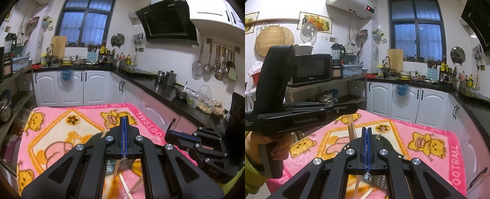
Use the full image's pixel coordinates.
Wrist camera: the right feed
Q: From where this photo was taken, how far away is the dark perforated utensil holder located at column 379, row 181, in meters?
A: It's about 0.235 m away.
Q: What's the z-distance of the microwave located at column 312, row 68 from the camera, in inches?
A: Around 33.4 in.
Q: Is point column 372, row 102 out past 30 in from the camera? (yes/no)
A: Yes.
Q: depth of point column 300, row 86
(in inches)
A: It's 31.5 in away.
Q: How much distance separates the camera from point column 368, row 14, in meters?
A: 1.493 m, roughly.
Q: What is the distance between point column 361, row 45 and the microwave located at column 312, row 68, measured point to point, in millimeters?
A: About 1266 mm apart.
